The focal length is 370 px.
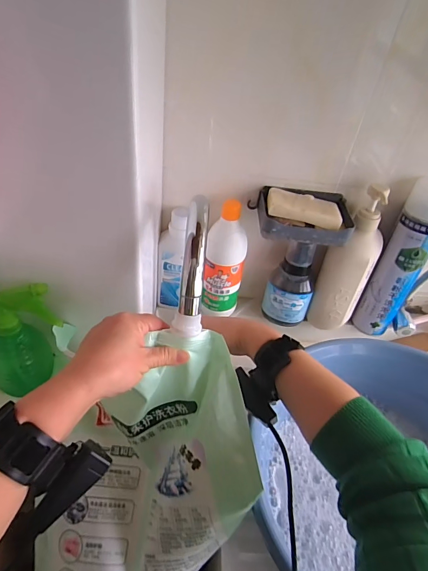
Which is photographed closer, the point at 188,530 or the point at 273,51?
the point at 188,530

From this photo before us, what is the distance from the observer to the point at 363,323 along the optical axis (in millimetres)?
670

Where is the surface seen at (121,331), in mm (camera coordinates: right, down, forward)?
(-85, 42, 340)

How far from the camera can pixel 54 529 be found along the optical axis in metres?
0.45

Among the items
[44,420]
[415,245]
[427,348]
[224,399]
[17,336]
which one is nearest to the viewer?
[44,420]

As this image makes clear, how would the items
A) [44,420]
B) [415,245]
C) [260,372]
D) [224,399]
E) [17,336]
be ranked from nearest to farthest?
[44,420]
[224,399]
[260,372]
[17,336]
[415,245]

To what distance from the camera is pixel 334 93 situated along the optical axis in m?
0.48

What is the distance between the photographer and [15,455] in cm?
27.3

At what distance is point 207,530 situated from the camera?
1.282 ft

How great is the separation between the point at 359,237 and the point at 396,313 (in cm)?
18.4

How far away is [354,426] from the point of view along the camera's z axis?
333 millimetres

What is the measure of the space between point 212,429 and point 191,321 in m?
0.12

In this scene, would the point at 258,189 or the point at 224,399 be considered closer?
the point at 224,399

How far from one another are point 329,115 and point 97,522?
59.0cm

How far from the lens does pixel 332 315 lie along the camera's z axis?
2.114 ft

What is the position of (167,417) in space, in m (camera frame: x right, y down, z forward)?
(-0.054, 0.155, 0.438)

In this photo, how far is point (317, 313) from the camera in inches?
25.71

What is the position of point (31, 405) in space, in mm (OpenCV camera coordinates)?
(-142, 93, 288)

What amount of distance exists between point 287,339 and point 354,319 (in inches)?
12.51

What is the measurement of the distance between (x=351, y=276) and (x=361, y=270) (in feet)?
0.06

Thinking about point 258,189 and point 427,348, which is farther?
point 427,348

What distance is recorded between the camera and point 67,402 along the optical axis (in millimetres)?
297

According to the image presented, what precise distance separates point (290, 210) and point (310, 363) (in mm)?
223
